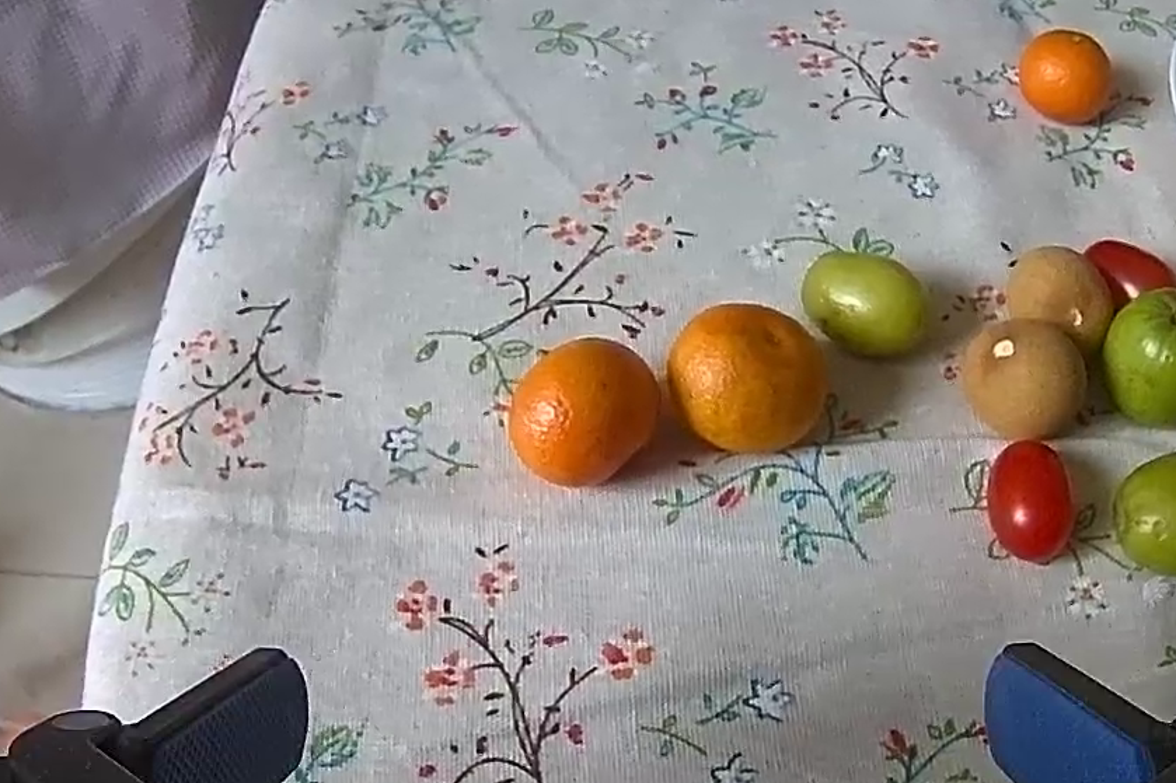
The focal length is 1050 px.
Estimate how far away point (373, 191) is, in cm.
29.1
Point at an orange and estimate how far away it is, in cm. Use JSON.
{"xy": [743, 363], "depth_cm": 21.6}
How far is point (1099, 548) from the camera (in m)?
0.214
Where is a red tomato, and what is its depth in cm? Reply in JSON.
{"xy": [1032, 502], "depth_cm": 20.8}
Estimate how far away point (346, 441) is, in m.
0.240
